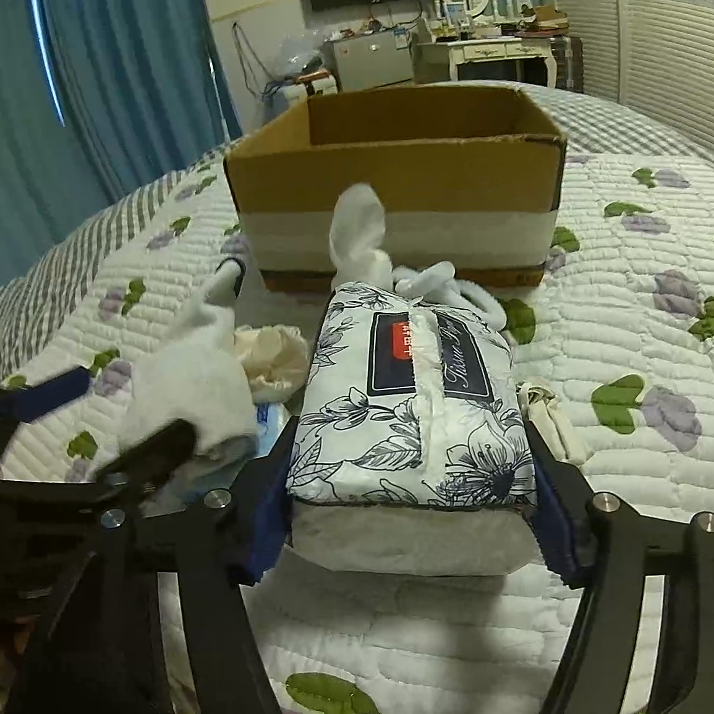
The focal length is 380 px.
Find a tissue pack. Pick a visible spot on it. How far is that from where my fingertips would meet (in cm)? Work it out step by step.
Where the fingertips would meet: pixel (415, 430), depth ≈ 12.9 cm
Tissue pack: pixel (413, 405), depth ≈ 9.8 cm
Ahead = object depth - fingertip depth = 9.8 - 12.9 = -3.1 cm
Right of the fingertips ≈ -0.1 cm
Down from the fingertips ≈ -1.6 cm
Straight-line distance = √(ahead² + right² + down²) = √((-3.1)² + (-0.1)² + (-1.6)²) = 3.5 cm
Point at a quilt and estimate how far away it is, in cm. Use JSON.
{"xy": [690, 405], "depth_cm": 17.1}
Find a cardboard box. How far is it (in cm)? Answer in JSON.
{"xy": [399, 182], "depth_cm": 20.7}
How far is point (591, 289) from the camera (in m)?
0.243
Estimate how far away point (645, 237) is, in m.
0.273
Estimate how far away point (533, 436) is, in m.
0.102
